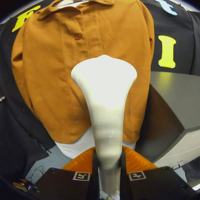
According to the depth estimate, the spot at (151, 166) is 0.071 m from the camera.
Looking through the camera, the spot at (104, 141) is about 0.106 m away.
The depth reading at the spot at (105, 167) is 0.102 m.
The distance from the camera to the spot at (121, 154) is 0.108 m.
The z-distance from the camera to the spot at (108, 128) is 0.106 m.
